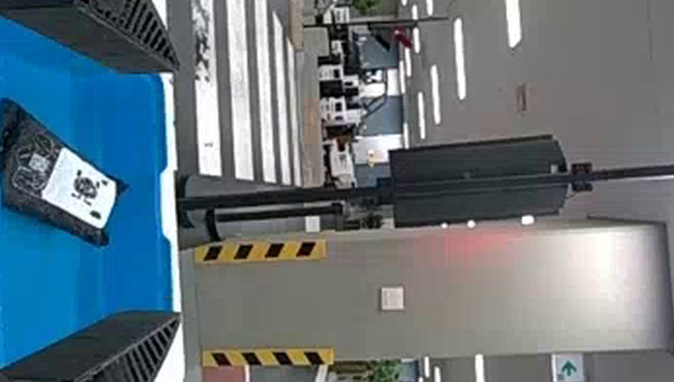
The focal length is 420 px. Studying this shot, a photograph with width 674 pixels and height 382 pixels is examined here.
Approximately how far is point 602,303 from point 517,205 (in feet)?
3.626

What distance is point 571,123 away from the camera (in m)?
3.379

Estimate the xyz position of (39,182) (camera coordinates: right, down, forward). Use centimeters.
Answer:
(-25.5, -0.8, 35.9)

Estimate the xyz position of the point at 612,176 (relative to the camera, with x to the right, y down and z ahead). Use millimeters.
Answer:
(1076, -57, 1650)

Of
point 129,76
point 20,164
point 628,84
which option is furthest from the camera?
point 628,84

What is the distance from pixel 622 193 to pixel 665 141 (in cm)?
51.5

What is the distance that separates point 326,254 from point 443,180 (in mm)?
1006

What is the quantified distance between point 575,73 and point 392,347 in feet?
8.322

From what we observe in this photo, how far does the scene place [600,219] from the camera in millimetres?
2954

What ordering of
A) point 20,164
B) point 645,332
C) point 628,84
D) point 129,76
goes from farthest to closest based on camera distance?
1. point 628,84
2. point 645,332
3. point 129,76
4. point 20,164

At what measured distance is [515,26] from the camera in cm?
441.4

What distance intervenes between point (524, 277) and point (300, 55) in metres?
5.704

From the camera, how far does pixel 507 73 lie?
4841 millimetres

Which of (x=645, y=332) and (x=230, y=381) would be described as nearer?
(x=645, y=332)

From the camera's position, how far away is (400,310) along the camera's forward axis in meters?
2.449

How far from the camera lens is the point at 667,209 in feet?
7.704

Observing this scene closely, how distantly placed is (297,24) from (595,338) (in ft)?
19.313

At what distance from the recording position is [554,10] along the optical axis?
11.764ft

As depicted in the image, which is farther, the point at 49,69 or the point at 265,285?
the point at 265,285

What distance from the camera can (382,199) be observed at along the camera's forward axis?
173.3cm

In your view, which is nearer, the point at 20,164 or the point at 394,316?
the point at 20,164

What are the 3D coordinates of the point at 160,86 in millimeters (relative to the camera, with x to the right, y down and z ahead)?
(-213, -126, 508)

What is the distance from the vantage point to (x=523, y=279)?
2.408m
